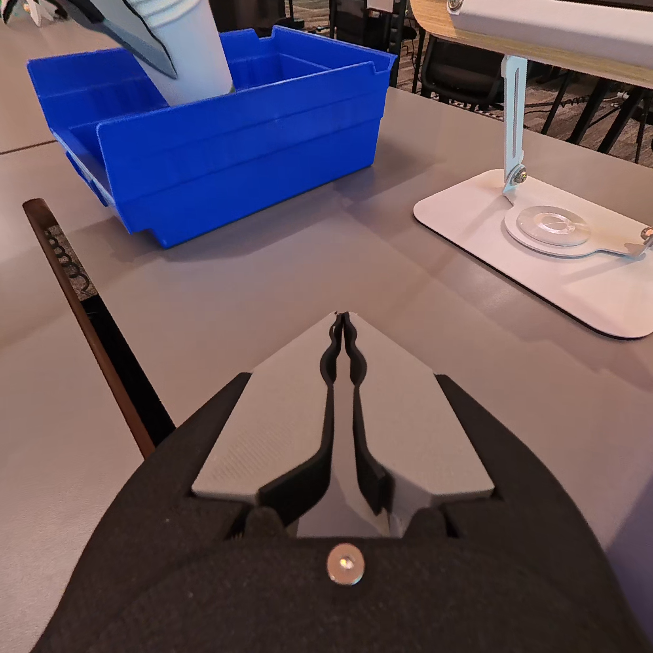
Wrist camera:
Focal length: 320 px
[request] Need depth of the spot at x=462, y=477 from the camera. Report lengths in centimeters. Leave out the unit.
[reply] 6.3
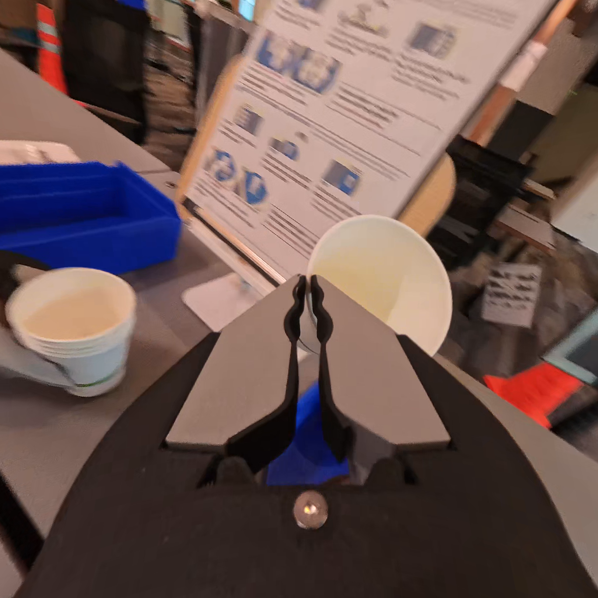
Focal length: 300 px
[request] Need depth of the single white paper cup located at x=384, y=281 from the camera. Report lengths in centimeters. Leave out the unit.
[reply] 17.3
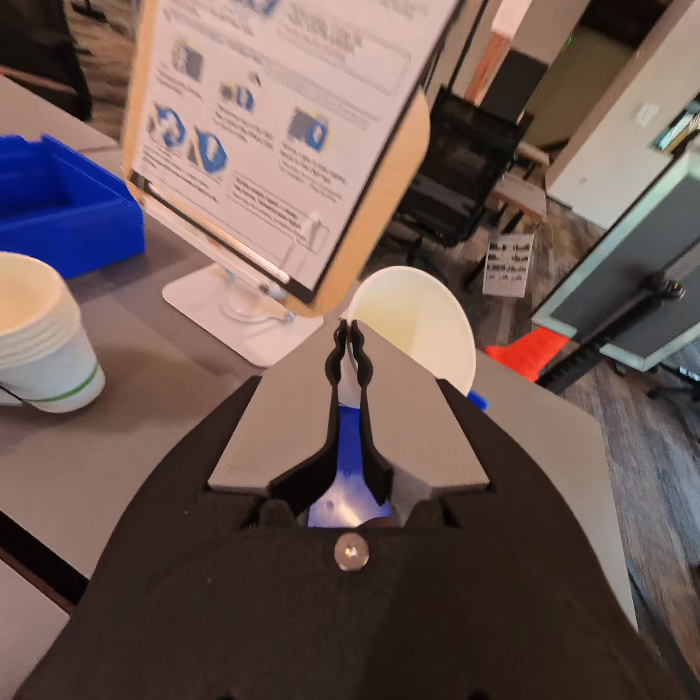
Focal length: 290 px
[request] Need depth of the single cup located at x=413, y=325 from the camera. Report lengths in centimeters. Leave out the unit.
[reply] 18.6
